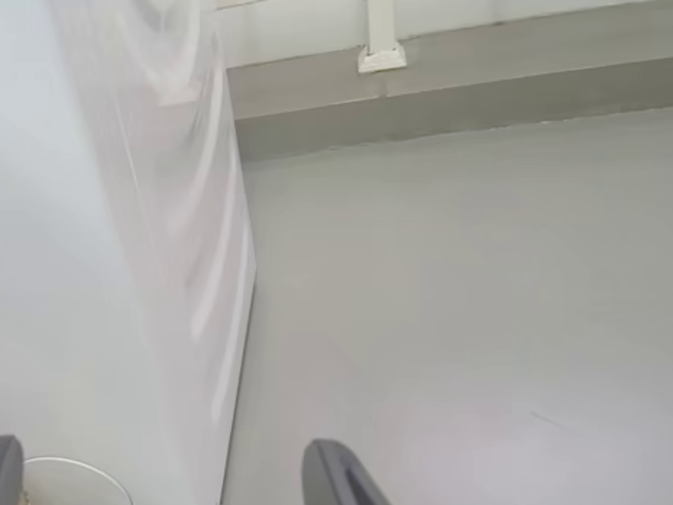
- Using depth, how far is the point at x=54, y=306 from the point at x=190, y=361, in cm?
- 14.4 cm
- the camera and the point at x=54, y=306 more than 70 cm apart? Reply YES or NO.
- NO
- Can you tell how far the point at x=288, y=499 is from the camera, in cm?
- 62.3 cm
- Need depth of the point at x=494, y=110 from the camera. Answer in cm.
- 120.1 cm
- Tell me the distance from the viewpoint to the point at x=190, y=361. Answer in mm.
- 541 mm
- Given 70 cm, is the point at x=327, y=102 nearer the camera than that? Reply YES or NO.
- NO
